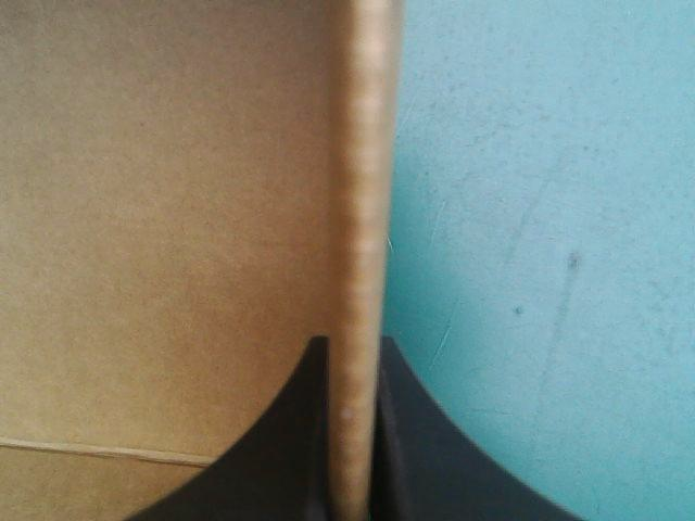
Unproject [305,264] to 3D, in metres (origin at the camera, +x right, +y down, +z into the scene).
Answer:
(-0.011, 0.008, 0.151)

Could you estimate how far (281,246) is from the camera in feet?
0.49

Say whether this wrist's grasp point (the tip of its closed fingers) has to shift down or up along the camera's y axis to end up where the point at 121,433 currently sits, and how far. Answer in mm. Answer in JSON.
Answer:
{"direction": "down", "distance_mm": 32}

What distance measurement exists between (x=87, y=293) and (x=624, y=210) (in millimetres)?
250

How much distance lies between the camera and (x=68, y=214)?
154 mm

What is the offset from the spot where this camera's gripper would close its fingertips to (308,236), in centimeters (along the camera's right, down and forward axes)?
(-1.2, -3.2, 2.7)

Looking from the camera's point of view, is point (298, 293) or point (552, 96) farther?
point (552, 96)

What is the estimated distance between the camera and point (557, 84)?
284mm

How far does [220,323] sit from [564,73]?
226 millimetres

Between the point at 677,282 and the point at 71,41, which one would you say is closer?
the point at 71,41

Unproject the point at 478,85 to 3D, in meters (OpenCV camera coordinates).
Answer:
(0.071, -0.081, 0.289)

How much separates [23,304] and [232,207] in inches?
2.96

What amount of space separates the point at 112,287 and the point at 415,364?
0.570 ft

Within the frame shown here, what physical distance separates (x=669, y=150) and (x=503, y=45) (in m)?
0.10

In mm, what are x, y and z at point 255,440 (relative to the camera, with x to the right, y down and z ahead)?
(-13, 30, 79)

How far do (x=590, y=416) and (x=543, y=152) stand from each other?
0.449ft

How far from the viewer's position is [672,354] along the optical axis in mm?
270

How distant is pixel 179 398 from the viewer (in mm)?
168

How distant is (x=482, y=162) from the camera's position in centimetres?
28.7

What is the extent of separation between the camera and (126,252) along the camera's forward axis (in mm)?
156

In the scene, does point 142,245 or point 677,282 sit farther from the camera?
point 677,282

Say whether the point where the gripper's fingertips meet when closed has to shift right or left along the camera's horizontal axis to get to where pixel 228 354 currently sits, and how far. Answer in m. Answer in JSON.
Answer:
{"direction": "left", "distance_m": 0.036}

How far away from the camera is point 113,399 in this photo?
172 millimetres

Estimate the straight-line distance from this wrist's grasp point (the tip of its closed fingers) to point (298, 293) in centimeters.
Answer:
3.8

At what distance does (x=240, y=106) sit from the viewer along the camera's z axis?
0.469ft
